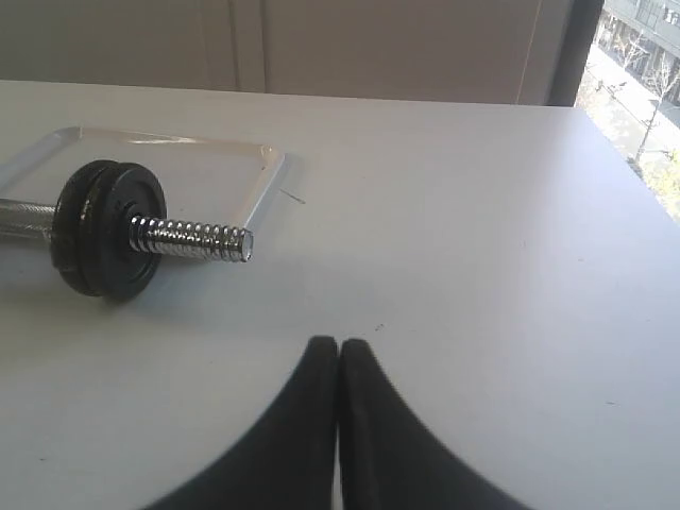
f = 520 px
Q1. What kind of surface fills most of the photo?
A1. A plain, pale tabletop

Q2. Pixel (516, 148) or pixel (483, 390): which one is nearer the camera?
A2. Pixel (483, 390)

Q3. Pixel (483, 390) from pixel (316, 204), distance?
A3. Around 250 mm

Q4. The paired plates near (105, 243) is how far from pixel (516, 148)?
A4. Around 461 mm

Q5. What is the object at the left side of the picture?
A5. A dumbbell with black weight plates

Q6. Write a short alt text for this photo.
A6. A dumbbell with black plates and a threaded metal bar lies on a pale table, with dark gripper fingers in the foreground.

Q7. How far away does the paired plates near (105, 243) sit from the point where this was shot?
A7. Around 351 mm

